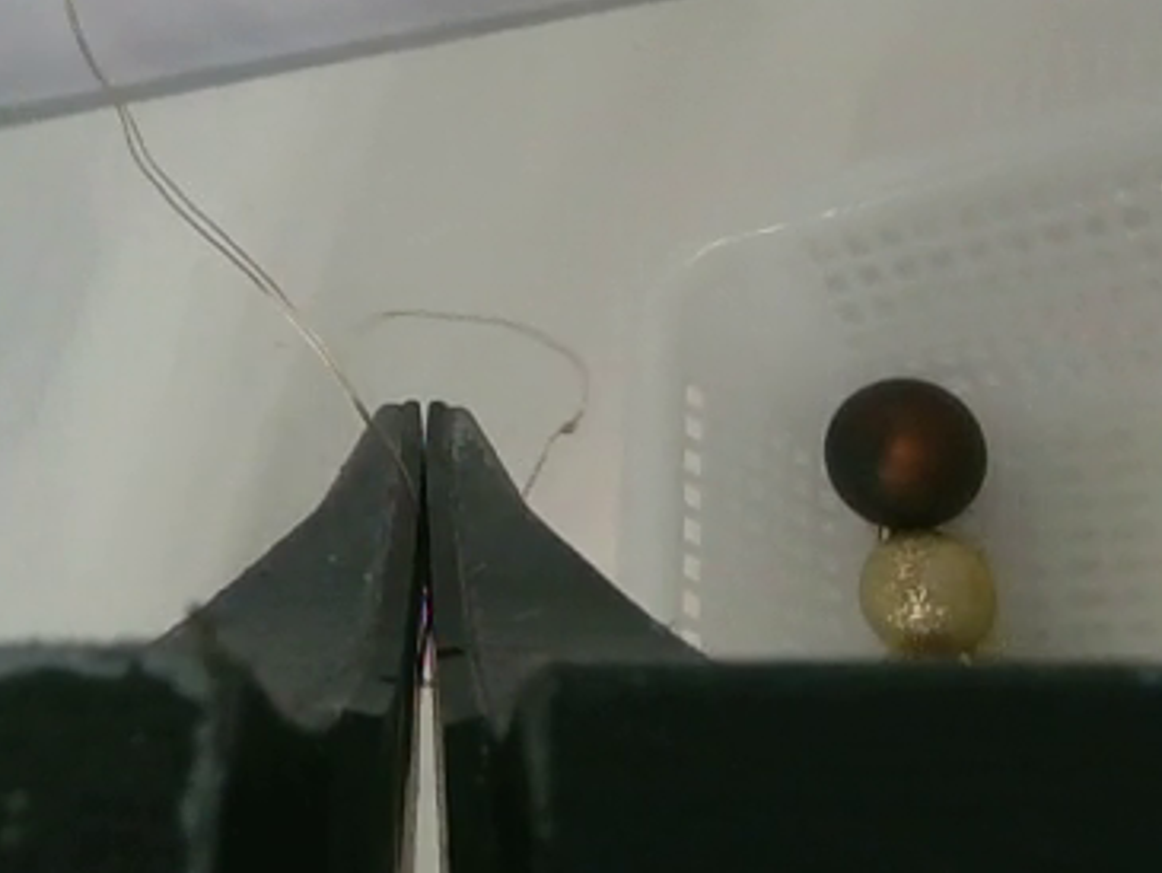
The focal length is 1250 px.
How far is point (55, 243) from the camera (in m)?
0.801
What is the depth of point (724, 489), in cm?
36.6
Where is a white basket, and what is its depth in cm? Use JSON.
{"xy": [1096, 285], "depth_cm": 35.9}
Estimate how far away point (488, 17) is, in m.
0.668
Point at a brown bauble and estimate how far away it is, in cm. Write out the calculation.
Position in the image: (905, 444)
Endpoints: (826, 455), (985, 455)
Size in pixels = 985 − 826 = 159 px
True size ≈ 4.6 cm
Distance = focal length × true size / size in pixels = 1250 × 4.6 / 159 = 36.2 cm
